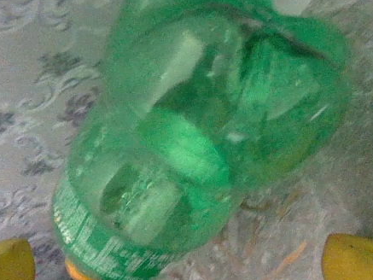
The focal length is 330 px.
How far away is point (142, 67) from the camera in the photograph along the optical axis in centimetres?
7.4

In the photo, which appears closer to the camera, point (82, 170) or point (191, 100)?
point (191, 100)

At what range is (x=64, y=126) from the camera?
0.430 ft

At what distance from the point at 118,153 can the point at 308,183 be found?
6.1 centimetres

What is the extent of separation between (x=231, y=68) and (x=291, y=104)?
0.015 m

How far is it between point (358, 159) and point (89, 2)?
0.090 meters

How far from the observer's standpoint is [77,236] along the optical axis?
0.110m

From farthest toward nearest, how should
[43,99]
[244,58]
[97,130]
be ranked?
[43,99]
[97,130]
[244,58]

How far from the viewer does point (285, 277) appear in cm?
11.9

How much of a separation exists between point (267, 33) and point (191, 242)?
0.226 ft

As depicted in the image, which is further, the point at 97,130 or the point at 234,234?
the point at 234,234

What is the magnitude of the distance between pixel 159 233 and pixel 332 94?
0.201ft

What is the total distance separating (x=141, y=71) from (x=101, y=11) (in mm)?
40

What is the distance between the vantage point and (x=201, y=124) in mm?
72

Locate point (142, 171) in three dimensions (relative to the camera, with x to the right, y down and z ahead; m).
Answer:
(-0.012, 0.008, 0.089)

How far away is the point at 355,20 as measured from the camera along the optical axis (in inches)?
3.64

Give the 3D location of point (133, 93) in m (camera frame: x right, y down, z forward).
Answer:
(-0.012, -0.011, 0.078)

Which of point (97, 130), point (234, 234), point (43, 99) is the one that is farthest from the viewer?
point (234, 234)

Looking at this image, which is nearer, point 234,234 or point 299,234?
point 299,234

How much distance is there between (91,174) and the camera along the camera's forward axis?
0.318ft

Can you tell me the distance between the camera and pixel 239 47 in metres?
0.068

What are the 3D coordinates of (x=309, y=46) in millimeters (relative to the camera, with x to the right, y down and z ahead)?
(28, -21, 75)

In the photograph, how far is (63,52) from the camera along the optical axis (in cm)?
10.6
